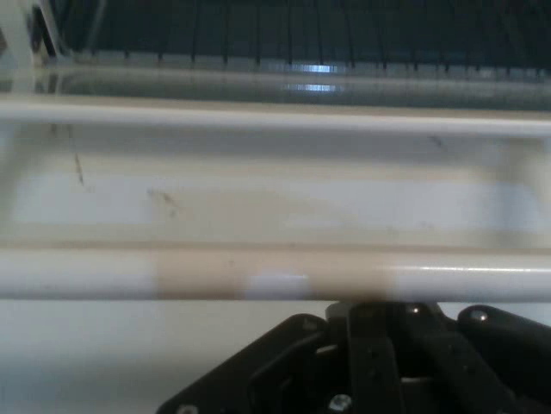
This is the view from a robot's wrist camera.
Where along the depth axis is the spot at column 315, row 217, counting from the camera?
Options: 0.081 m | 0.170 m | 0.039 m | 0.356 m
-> 0.356 m
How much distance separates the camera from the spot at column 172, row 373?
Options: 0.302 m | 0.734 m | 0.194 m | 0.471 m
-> 0.302 m
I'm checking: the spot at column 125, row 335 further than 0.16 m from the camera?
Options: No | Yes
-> Yes
